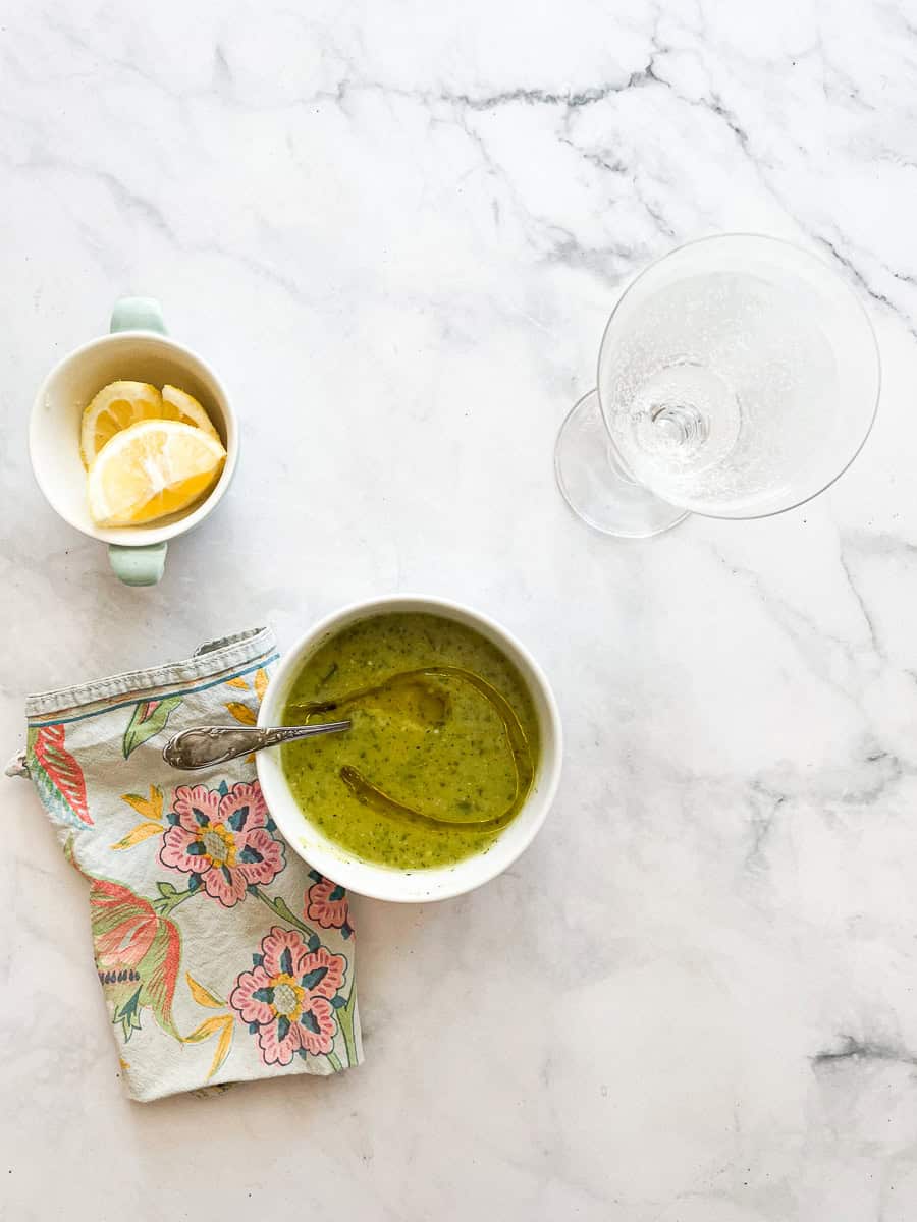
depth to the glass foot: 29.3 in
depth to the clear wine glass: 27.1 in
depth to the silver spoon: 26.7 in
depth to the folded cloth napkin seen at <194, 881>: 28.6 in
